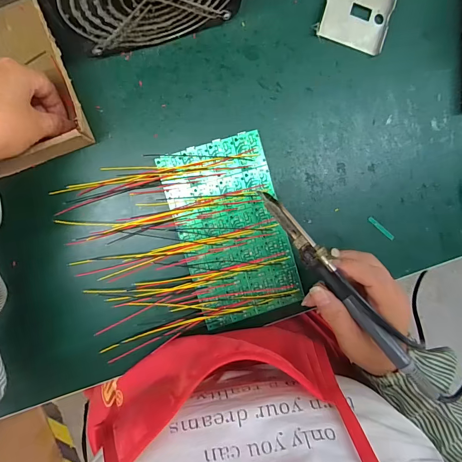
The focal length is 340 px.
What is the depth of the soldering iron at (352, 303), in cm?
28.2
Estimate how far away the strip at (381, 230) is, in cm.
36.3
